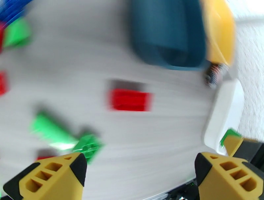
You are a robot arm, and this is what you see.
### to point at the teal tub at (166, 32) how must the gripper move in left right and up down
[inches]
right: 2.4; up: 3.3

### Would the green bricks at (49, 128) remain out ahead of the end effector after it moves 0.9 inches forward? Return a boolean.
true

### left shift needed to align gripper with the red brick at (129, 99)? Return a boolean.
true

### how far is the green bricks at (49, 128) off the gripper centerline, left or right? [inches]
left: 4.4

